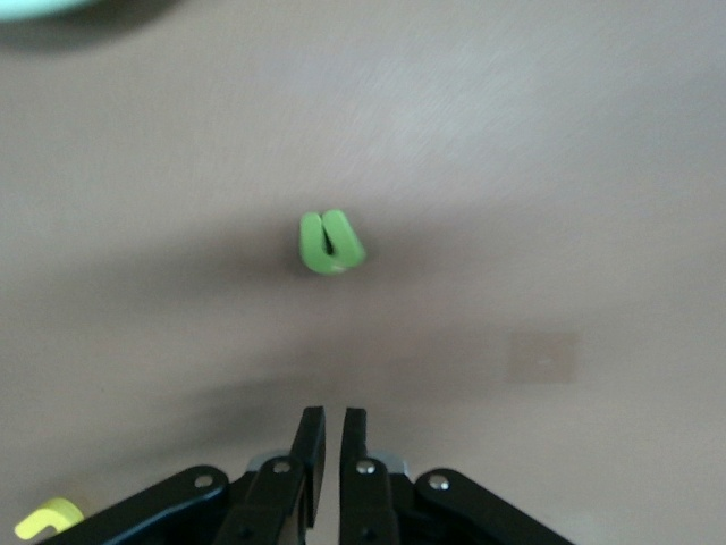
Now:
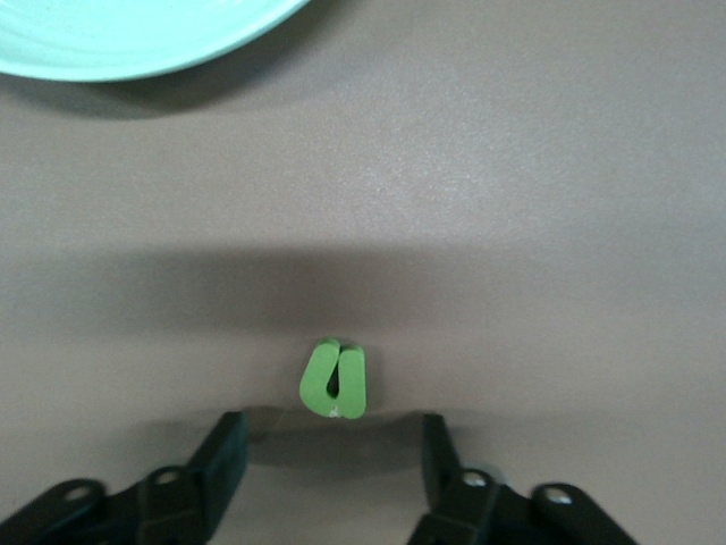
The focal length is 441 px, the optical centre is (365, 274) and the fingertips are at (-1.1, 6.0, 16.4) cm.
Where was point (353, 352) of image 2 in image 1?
[332, 214]
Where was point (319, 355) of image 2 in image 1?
[305, 225]
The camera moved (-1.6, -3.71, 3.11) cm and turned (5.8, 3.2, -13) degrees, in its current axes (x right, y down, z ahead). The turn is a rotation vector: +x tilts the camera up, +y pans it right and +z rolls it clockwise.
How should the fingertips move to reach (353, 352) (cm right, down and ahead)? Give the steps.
In image 1: (332, 214)
Lens distortion: small
With the camera's turn undone = (332, 214) rotated by (-5.8, -3.2, 13) degrees = (317, 250)
Parallax in y = 250 - 352 = -102 px
Pixels from centre = 250 - 274 = -24 px
Depth = (focal length * move down - pixels from centre * move ahead) / parallax = (441 * (-3.71) - (-24) * 3.11) / (-102) = (-1636.11 - (-74.64)) / (-102) = -1561.47 / (-102) = 15.3 cm
Right of the camera = (x - centre x) * depth / focal length = (353 - 365) * 15.3 / 441 = -0.4 cm
Down from the camera = (y - centre y) * depth / focal length = (352 - 274) * 15.3 / 441 = 2.7 cm
Offset = (right, down, depth) - fingertips = (-0.4, 2.7, 15.3) - (-1.1, 6.0, 16.4) = (0.7, -3.3, -1.1) cm
Would the fingertips close on that exact spot? no
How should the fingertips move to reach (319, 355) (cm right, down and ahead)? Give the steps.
In image 1: (305, 225)
Lens distortion: small
With the camera's turn undone = (305, 225) rotated by (-5.8, -3.2, 13) degrees = (288, 254)
Parallax in y = 254 - 355 = -101 px
Pixels from centre = 254 - 274 = -20 px
Depth = (focal length * move down - pixels from centre * move ahead) / parallax = (441 * (-3.71) - (-20) * 3.11) / (-101) = (-1636.11 - (-62.2)) / (-101) = -1573.91 / (-101) = 15.6 cm
Right of the camera = (x - centre x) * depth / focal length = (319 - 365) * 15.6 / 441 = -1.6 cm
Down from the camera = (y - centre y) * depth / focal length = (355 - 274) * 15.6 / 441 = 2.9 cm
Offset = (right, down, depth) - fingertips = (-1.6, 2.9, 15.6) - (-1.1, 6.0, 16.4) = (-0.5, -3.1, -0.8) cm
Would the fingertips close on that exact spot? no
